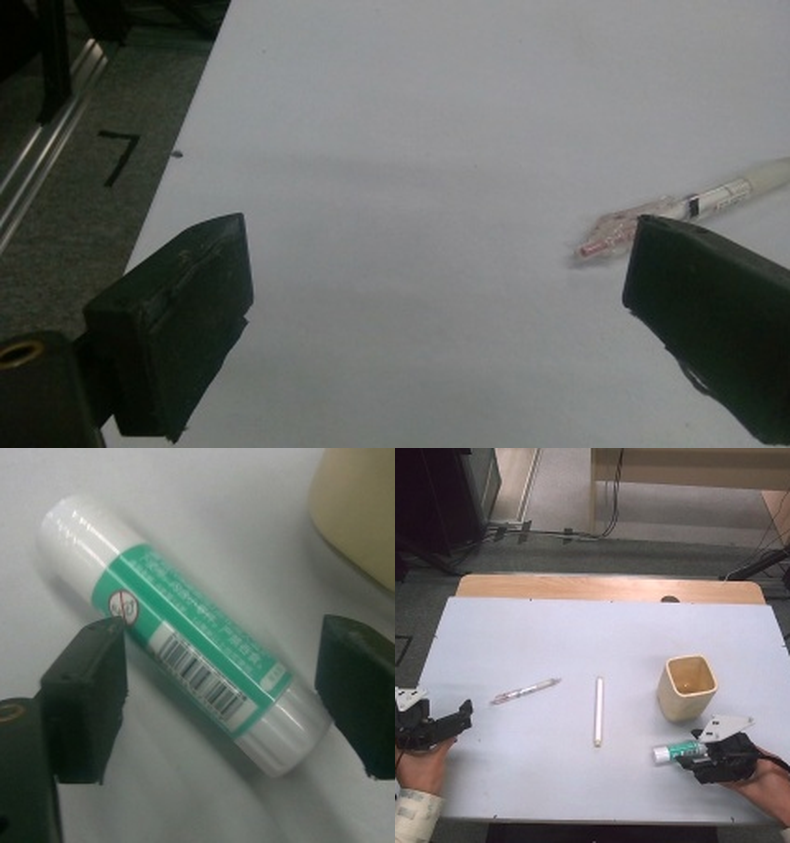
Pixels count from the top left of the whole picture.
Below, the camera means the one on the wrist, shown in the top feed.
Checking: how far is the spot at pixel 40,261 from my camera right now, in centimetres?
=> 80.9
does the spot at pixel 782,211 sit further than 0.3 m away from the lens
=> No.
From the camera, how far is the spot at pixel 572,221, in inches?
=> 6.7
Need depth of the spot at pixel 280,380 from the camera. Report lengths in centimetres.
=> 12.6
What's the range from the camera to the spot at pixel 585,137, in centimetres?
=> 19.9
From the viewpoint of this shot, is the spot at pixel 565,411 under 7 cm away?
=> No.
